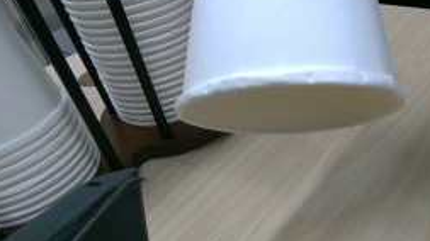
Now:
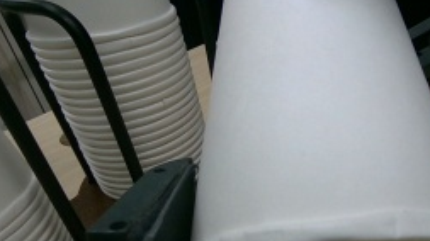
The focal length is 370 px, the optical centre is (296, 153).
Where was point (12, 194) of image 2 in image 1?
[48, 107]
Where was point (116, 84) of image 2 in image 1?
[131, 13]
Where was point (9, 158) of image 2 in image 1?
[44, 77]
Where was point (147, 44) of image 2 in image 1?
out of view
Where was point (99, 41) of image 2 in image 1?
out of view
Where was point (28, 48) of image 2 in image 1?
out of view
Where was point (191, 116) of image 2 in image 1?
hidden
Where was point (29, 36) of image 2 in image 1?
out of view
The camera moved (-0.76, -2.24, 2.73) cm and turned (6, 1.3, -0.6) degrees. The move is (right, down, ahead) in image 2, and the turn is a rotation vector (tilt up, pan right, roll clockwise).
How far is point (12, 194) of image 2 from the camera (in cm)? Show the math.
In image 1: (48, 107)
Lens distortion: small
Without the rotation = (48, 107) rotated by (-6, -1.3, 0.6) degrees = (38, 143)
Shift in y = 143 − 194 = -51 px
Pixels from centre = 143 − 153 = -10 px
Depth = (focal length × move down − pixels from centre × move ahead) ÷ shift = (370 × (-2.24) − (-10) × 2.73) ÷ (-51) = (-828.8 − (-27.3)) ÷ (-51) = -801.5 ÷ (-51) = 15.7 cm
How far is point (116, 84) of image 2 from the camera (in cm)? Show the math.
In image 1: (131, 13)
Lens distortion: small
Without the rotation = (131, 13) rotated by (-6, -1.3, 0.6) degrees = (128, 53)
Shift in y = 53 − 84 = -31 px
Pixels from centre = 53 − 153 = -100 px
Depth = (focal length × move down − pixels from centre × move ahead) ÷ shift = (370 × (-2.24) − (-100) × 2.73) ÷ (-31) = (-828.8 − (-273)) ÷ (-31) = -555.8 ÷ (-31) = 17.9 cm
